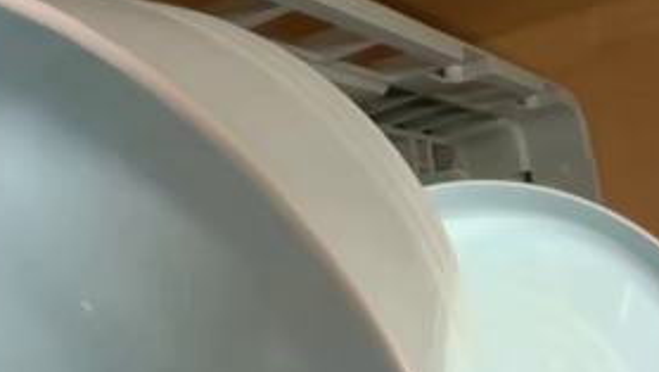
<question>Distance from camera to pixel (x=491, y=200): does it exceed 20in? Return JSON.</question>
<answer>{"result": false}</answer>
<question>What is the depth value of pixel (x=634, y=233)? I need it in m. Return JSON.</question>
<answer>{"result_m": 0.243}</answer>
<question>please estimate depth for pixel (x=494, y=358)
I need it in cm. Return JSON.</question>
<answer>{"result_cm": 26.5}</answer>
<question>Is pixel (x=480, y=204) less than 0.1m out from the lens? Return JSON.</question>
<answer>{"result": false}</answer>
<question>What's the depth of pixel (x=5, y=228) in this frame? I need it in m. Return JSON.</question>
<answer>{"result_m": 0.138}</answer>
